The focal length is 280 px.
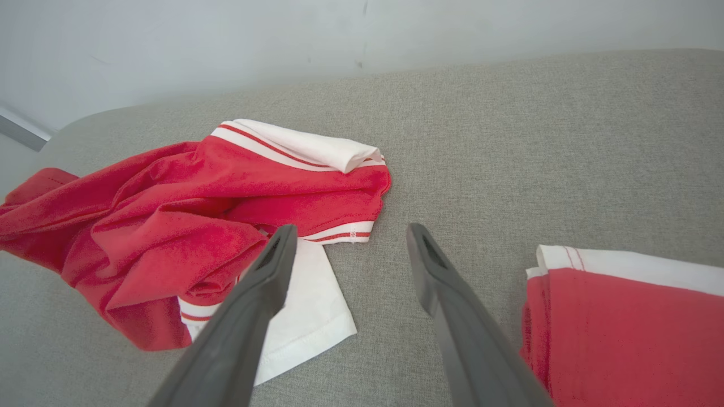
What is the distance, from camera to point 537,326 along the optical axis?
0.437ft

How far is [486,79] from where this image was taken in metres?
0.284

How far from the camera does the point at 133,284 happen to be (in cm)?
17.0

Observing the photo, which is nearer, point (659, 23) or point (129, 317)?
point (129, 317)

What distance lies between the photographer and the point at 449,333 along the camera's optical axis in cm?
7.0

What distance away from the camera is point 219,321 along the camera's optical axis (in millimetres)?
66

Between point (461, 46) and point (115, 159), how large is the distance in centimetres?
52.3

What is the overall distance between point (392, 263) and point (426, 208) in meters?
0.052

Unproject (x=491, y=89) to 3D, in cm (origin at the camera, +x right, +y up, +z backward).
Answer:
(12.8, 11.2, -27.4)

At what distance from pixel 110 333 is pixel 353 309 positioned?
0.764 ft

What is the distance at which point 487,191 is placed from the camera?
21.9 cm

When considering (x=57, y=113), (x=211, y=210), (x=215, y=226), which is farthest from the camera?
(x=57, y=113)

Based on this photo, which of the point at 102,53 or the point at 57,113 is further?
the point at 57,113

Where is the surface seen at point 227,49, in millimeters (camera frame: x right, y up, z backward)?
(-240, 273, -489)

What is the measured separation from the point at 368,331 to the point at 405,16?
1.370ft

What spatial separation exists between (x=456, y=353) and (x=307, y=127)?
10.82 inches

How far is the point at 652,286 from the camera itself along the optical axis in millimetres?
129

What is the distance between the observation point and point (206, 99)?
39.1 cm

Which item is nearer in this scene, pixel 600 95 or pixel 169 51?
pixel 600 95

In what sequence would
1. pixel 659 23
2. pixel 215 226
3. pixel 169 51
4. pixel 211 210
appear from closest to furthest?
pixel 215 226 < pixel 211 210 < pixel 659 23 < pixel 169 51

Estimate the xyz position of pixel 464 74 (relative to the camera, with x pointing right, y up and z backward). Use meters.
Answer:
(0.110, 0.138, -0.297)

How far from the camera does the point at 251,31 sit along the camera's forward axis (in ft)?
1.483

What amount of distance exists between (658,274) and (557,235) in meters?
0.065
